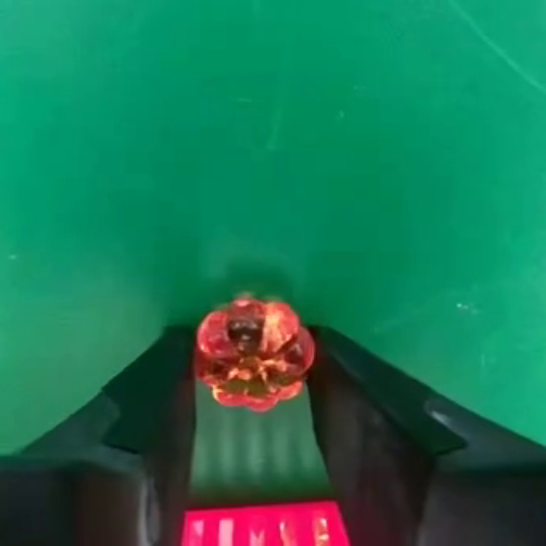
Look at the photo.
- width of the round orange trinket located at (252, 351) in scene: 2 centimeters
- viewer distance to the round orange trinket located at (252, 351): 10 centimeters
